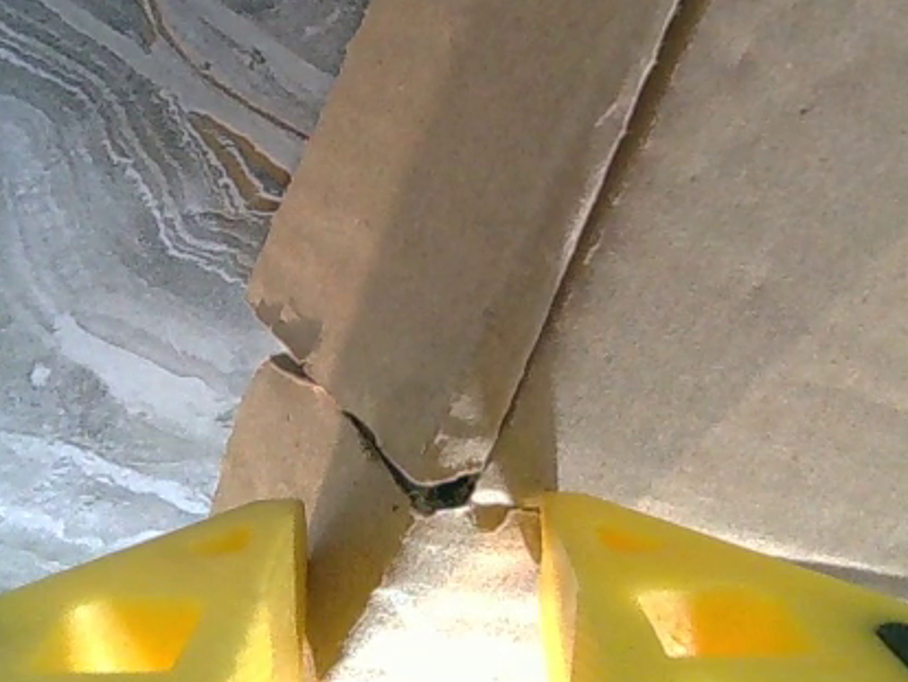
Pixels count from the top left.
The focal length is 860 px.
Is the gripper pointing at the cardboard at (814, 422) tightly enough, meaning within 3 cm? (yes/no) no
At what distance from the camera does the cardboard at (814, 422) appear? Measure in cm. Just the number. 12.3
